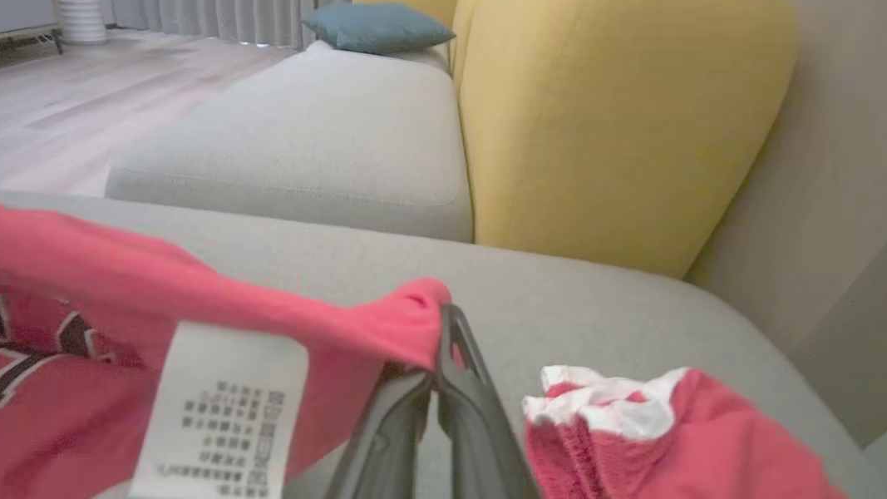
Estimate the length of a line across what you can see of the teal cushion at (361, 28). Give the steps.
Real size ≈ 54.2 cm
Edge pixels: (309, 28), (449, 28)
Apparent size = 449 − 309 = 140 px
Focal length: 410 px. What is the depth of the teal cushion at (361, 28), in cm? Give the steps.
Distance = focal length × real size / apparent size = 410 × 54.2 / 140 = 158.7 cm
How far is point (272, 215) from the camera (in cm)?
59.9
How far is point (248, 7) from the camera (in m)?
3.19
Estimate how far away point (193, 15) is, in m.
3.23
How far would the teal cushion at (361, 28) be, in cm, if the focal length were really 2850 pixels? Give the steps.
Distance = focal length × real size / apparent size = 2850 × 54.2 / 140 = 1103.4 cm
